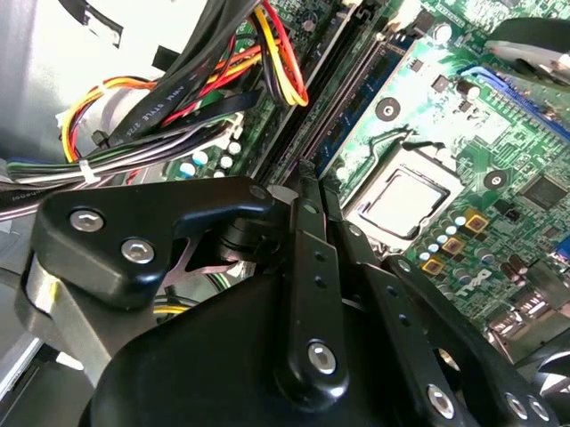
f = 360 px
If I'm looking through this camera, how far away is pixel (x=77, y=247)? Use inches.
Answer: 2.6 in
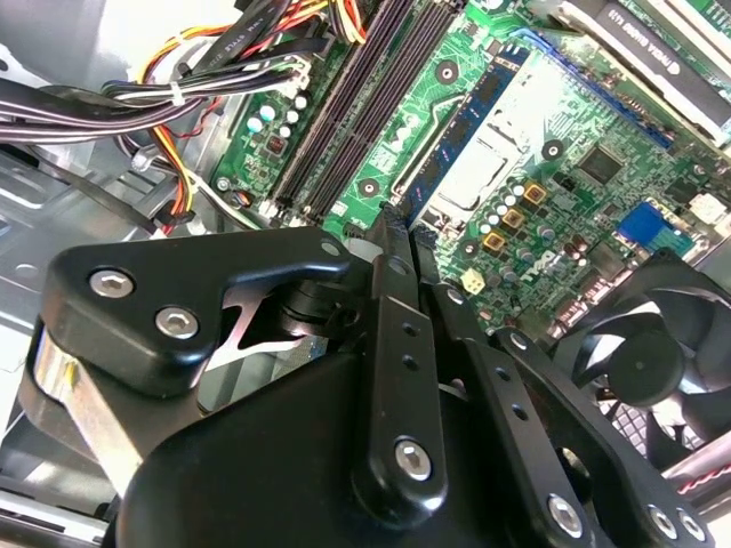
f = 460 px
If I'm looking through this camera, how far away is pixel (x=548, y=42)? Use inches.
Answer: 8.3 in
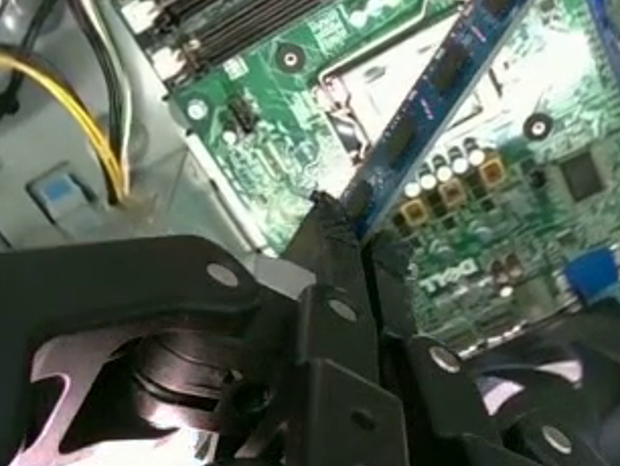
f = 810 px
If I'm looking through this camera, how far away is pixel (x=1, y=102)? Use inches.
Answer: 13.3 in
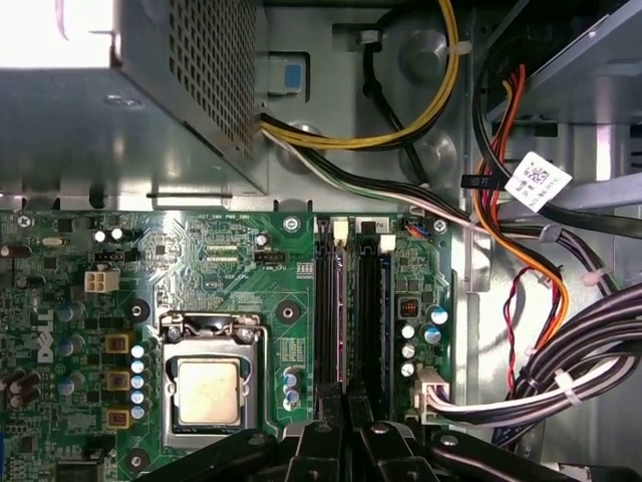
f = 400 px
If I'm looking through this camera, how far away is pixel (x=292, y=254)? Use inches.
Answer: 7.7 in
